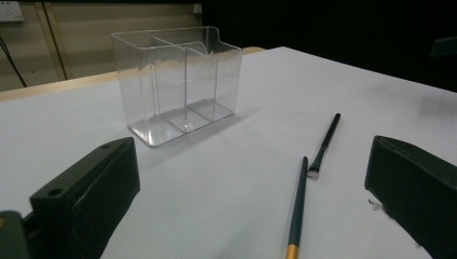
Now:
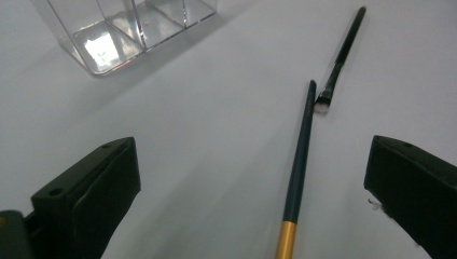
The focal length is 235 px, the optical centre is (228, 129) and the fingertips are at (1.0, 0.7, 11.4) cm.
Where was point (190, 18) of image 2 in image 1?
[216, 116]
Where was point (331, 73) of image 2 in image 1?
[318, 152]
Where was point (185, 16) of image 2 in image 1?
[213, 115]
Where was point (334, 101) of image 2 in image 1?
[322, 171]
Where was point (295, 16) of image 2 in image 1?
[289, 118]
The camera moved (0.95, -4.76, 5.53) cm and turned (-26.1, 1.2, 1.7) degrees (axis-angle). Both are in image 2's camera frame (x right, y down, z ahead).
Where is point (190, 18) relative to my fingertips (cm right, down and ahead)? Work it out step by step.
Match in image 1: (216, 116)
Lens distortion: small
Without the rotation = (216, 116) rotated by (26.1, -1.2, -1.7) degrees = (207, -2)
Disparity in y = -2 - 18 = -20 px
Pixels from centre = -2 - 129 = -131 px
Depth = (focal length * move down - pixels from centre * move ahead) / disparity = (235 * (-4.76) - (-131) * 5.53) / (-20) = (-1118.6 - (-724.43)) / (-20) = -394.17 / (-20) = 19.7 cm
Right of the camera = (x - centre x) * depth / focal length = (190 - 228) * 19.7 / 235 = -3.2 cm
Down from the camera = (y - centre y) * depth / focal length = (18 - 129) * 19.7 / 235 = -9.3 cm
From the fingertips = (right, down, depth) - fingertips = (-3.2, -9.3, 19.7) - (1.0, 0.7, 11.4) = (-4.2, -10.0, 8.3) cm
Would closing now pinch that exact spot? no
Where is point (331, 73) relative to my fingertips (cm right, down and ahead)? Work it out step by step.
Match in image 1: (318, 152)
Lens distortion: small
Without the rotation = (318, 152) rotated by (26.1, -1.2, -1.7) degrees = (317, 38)
Disparity in y = 38 - 73 = -35 px
Pixels from centre = 38 - 129 = -91 px
Depth = (focal length * move down - pixels from centre * move ahead) / disparity = (235 * (-4.76) - (-91) * 5.53) / (-35) = (-1118.6 - (-503.23)) / (-35) = -615.37 / (-35) = 17.6 cm
Right of the camera = (x - centre x) * depth / focal length = (331 - 228) * 17.6 / 235 = 7.7 cm
Down from the camera = (y - centre y) * depth / focal length = (73 - 129) * 17.6 / 235 = -4.2 cm
From the fingertips = (right, down, depth) - fingertips = (7.7, -4.2, 17.6) - (1.0, 0.7, 11.4) = (6.7, -4.9, 6.2) cm
Would closing now pinch that exact spot? no
